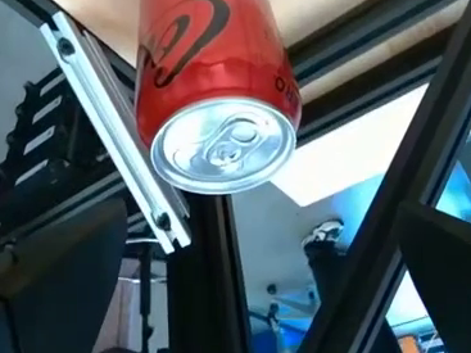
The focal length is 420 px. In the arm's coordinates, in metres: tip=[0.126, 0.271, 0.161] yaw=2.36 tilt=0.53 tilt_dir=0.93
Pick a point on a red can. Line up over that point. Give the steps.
Red can: at (214, 73)
Going straight down, the gripper lands at: (247, 106)
Gap right in the image ≈ -0.010 m
Gap up in the image ≈ 0.006 m
Image right, in the arm's axes = (cos(yaw), sin(yaw)) = (cos(2.36), sin(2.36)) = (-0.710, 0.704)
Image up, in the arm's axes = (-sin(yaw), cos(yaw)) = (-0.704, -0.710)
Move = gap right × image right + gap up × image up = -0.010 × (-0.710, 0.704) + 0.006 × (-0.704, -0.710) = (0.003, -0.011) m
Goal = tip + move = (0.126, 0.271) + (0.003, -0.011) = (0.129, 0.260) m
Length of the move = √(0.003² + (-0.011)²) = 0.011 m
Lined up before the move (within 0.02 m)? 0.011 < 0.02, so yes
